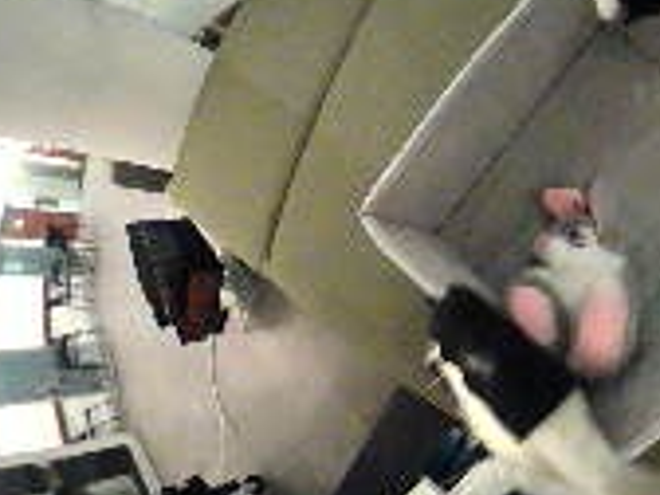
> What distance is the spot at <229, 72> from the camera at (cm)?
71.8 centimetres
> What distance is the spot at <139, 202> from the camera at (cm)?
263.3 centimetres
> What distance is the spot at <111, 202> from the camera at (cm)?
350.5 centimetres
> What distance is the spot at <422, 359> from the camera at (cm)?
33.7 centimetres
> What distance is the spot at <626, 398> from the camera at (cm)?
12.2 centimetres
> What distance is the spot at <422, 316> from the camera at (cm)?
34.3 centimetres
